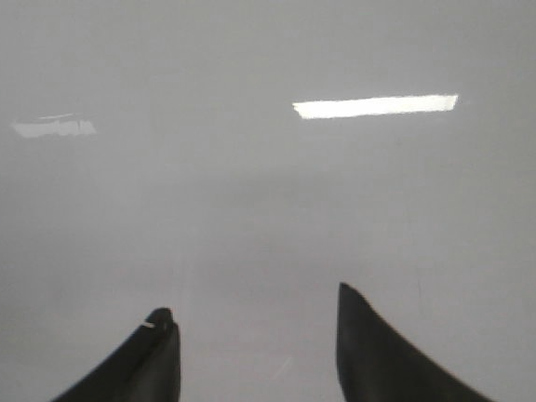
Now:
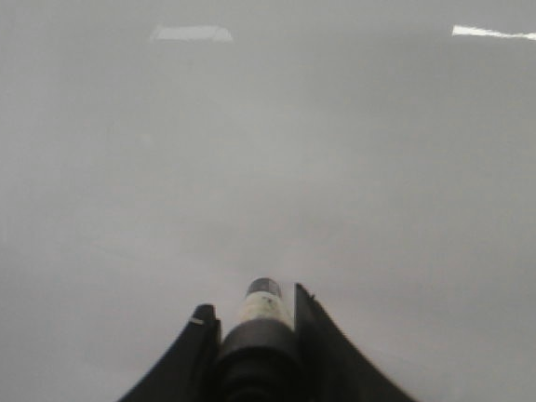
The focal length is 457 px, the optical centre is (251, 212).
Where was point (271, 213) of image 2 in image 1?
[119, 51]
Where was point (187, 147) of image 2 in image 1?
[63, 23]
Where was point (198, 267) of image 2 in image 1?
[79, 94]
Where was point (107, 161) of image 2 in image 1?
[10, 39]
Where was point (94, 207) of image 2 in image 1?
[3, 72]
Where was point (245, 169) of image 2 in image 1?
[100, 30]
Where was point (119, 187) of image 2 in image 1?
[20, 54]
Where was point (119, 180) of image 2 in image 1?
[19, 49]
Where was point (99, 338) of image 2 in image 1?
[13, 168]
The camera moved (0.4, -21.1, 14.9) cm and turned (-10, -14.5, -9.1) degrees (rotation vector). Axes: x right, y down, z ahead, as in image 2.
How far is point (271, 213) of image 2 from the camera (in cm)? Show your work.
Match in image 1: (119, 51)
Lens distortion: small
Corrected for the turn = (119, 51) rotated by (10, 14.5, 9.1) degrees = (267, -49)
Parallax in y = -49 - 213 = -262 px
Pixels from centre = -49 - 212 = -261 px
Depth = (focal length · move down - pixels from centre · move ahead) / parallax = (457 · (-21.1) - (-261) · 14.9) / (-262) = (-9642.7 - (-3888.9)) / (-262) = -5753.8 / (-262) = 22.0 cm
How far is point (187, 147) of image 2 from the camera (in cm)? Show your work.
Match in image 1: (63, 23)
Lens distortion: small
Corrected for the turn = (63, 23) rotated by (10, 14.5, 9.1) degrees = (215, -83)
Parallax in y = -83 - 147 = -230 px
Pixels from centre = -83 - 212 = -295 px
Depth = (focal length · move down - pixels from centre · move ahead) / parallax = (457 · (-21.1) - (-295) · 14.9) / (-230) = (-9642.7 - (-4395.5)) / (-230) = -5247.2 / (-230) = 22.8 cm
